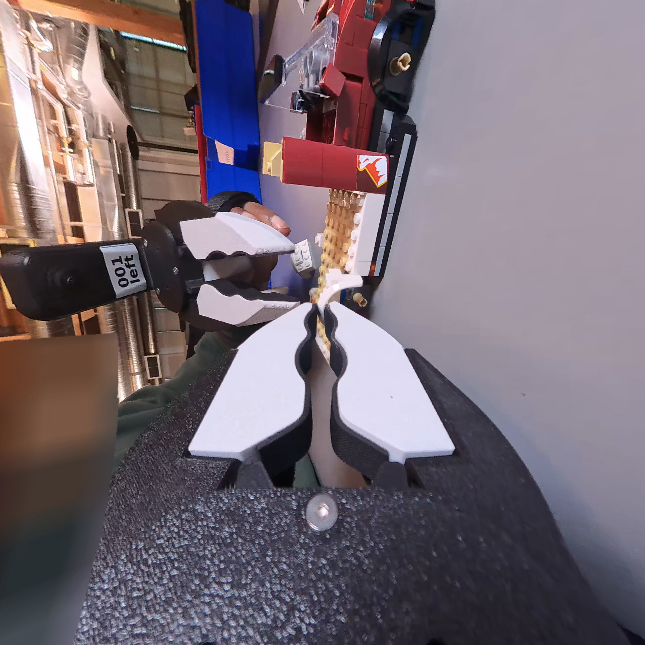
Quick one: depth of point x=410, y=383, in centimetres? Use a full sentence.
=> Looking through the camera, point x=410, y=383 is about 8.2 cm away.
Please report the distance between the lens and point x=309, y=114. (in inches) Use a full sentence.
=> The camera is separated from point x=309, y=114 by 5.6 in.
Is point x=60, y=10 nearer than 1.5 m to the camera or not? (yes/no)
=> No
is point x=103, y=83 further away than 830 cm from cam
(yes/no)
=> No
